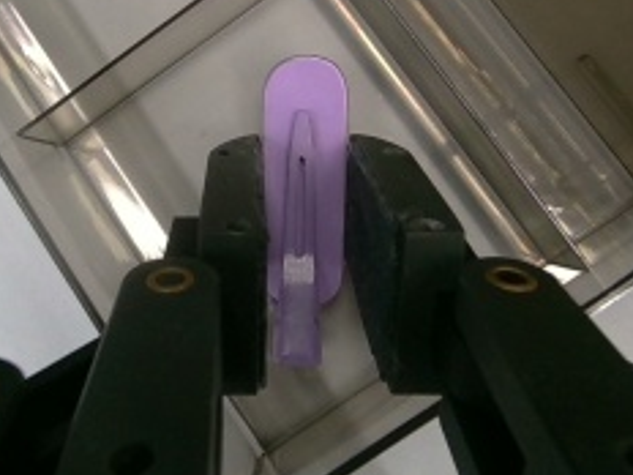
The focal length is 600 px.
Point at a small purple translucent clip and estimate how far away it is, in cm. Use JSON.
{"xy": [304, 94], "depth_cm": 9.1}
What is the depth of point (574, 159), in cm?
10.9
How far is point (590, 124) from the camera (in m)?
0.110
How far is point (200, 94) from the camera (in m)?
0.118
